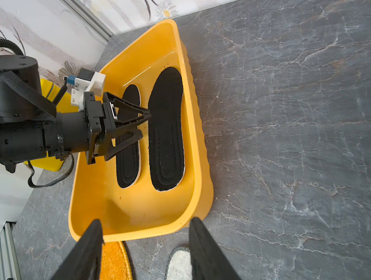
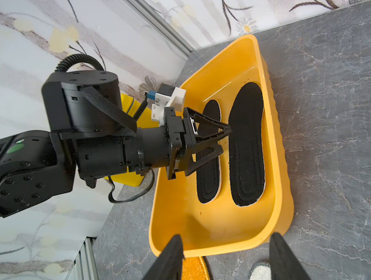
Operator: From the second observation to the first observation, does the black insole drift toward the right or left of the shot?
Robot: left
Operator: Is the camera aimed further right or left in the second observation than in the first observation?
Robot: left
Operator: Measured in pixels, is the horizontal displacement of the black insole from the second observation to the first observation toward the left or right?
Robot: left
